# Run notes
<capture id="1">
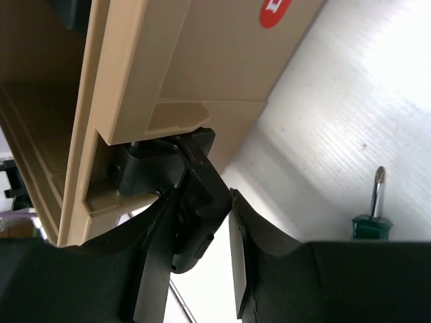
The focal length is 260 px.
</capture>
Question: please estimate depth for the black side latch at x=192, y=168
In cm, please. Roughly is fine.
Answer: roughly 13 cm

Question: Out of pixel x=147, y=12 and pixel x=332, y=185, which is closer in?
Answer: pixel x=147, y=12

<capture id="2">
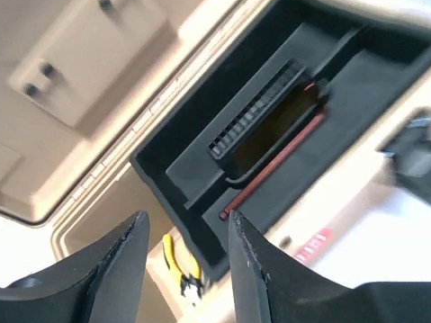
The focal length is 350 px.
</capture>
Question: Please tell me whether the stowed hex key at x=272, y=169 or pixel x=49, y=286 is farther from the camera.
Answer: the stowed hex key at x=272, y=169

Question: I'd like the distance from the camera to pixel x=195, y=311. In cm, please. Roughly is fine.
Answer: roughly 30 cm

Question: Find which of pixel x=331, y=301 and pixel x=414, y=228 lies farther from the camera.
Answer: pixel x=414, y=228

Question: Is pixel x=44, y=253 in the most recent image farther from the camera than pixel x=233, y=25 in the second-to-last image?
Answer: yes

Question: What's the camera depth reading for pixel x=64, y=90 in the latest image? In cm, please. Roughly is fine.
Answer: roughly 40 cm

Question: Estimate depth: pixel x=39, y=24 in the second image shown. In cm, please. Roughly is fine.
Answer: roughly 35 cm

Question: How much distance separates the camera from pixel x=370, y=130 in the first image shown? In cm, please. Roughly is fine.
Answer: roughly 19 cm

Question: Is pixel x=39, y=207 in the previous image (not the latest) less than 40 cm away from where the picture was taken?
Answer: yes

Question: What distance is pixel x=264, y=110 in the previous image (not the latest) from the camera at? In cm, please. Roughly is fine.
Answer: roughly 25 cm

